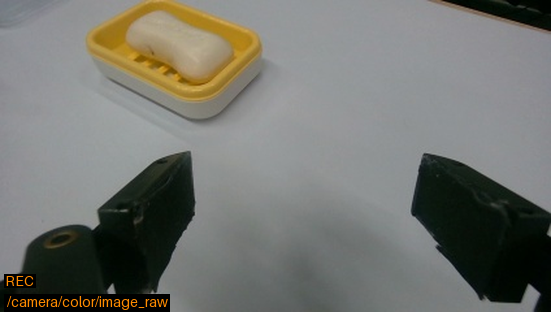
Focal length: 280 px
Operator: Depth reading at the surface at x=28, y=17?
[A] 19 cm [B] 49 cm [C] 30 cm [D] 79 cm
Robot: C
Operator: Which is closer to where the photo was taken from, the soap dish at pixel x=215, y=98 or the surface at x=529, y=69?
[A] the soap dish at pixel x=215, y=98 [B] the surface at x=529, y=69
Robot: A
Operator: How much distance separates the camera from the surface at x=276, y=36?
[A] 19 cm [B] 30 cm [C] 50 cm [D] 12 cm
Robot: B
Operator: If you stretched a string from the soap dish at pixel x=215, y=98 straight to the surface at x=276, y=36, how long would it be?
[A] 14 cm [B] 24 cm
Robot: A
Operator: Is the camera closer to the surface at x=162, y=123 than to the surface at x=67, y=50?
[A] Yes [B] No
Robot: A
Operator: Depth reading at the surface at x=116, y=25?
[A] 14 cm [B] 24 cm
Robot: B
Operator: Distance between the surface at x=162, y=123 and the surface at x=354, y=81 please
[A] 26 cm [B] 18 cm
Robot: B
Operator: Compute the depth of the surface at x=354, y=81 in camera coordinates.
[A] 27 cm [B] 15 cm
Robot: A
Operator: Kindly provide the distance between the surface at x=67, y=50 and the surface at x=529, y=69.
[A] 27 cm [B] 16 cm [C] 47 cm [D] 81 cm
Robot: C
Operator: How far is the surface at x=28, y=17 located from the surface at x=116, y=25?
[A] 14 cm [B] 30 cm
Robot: A
